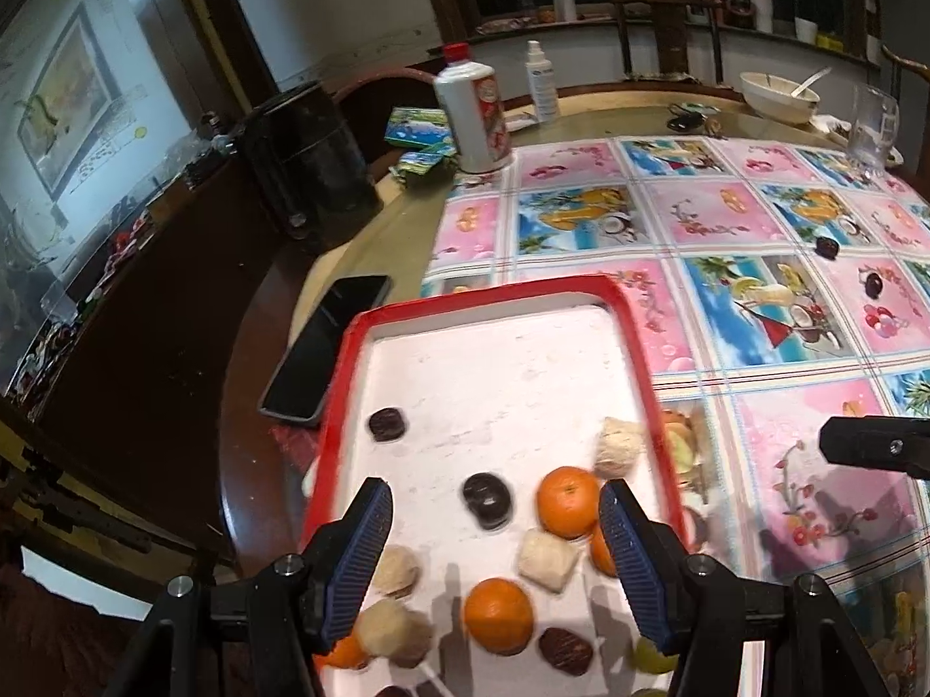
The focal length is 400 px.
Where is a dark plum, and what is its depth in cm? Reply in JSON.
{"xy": [487, 500], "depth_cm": 20.5}
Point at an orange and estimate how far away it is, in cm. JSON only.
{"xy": [567, 501], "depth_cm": 18.9}
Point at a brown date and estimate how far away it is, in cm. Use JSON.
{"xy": [566, 652], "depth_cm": 15.6}
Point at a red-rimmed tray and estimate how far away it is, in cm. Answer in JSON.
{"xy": [343, 395], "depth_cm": 27.3}
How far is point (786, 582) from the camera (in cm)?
15.8
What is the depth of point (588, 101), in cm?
69.9
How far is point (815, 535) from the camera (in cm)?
16.7
